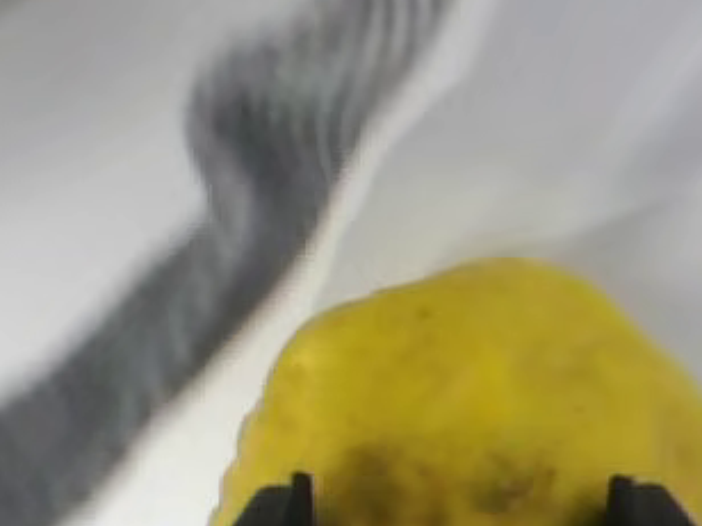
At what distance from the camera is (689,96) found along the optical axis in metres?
0.169

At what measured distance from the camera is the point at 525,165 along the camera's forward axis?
0.570 ft

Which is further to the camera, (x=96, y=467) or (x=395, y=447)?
(x=96, y=467)

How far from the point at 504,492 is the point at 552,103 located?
0.259ft

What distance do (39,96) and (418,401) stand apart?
9.4 cm

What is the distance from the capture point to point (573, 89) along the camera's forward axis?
0.171 metres

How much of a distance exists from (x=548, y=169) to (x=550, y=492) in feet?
0.238

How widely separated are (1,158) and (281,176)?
0.044 m

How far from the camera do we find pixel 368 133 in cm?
17.7

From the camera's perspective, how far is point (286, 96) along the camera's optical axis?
17.8 cm

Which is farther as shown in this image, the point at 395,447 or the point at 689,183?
the point at 689,183

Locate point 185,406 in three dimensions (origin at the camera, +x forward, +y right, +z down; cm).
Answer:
(18.7, -2.7, 2.4)

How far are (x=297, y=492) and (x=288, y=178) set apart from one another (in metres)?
0.076

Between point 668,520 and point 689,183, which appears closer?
point 668,520

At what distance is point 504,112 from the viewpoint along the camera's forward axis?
17.3cm

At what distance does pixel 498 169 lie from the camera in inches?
6.87

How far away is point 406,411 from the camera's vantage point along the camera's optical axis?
118 millimetres

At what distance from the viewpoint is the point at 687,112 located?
0.169 m

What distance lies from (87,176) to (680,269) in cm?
9.5

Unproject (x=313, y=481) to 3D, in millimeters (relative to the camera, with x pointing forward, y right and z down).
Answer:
(118, -4, 23)

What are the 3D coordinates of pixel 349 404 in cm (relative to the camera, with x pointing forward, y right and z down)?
(12.3, 0.0, 1.6)
